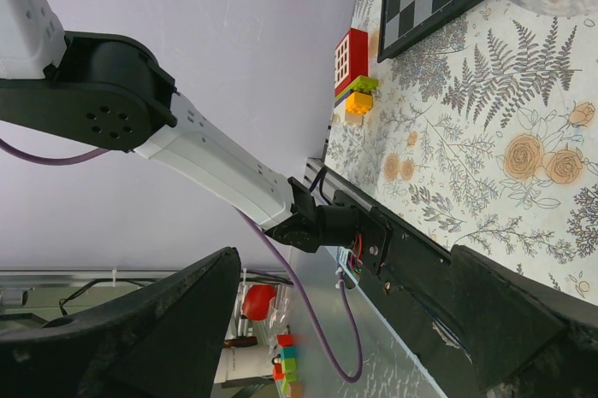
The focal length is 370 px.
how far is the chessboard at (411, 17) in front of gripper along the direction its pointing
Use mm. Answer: Still 393 millimetres.
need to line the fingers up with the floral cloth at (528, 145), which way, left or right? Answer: Right.
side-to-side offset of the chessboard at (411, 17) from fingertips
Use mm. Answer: Should be 81 millimetres right.
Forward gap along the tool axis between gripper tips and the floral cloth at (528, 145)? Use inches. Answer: Estimated 6.3 inches.
